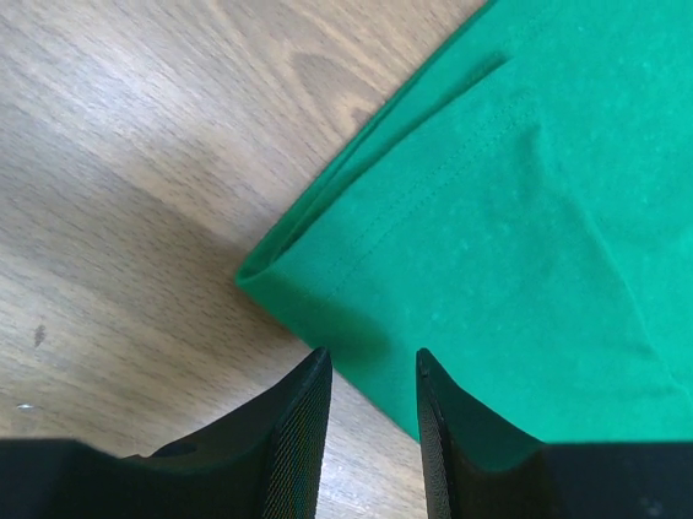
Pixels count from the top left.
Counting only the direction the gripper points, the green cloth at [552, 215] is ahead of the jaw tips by 69 mm.
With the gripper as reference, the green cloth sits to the right.
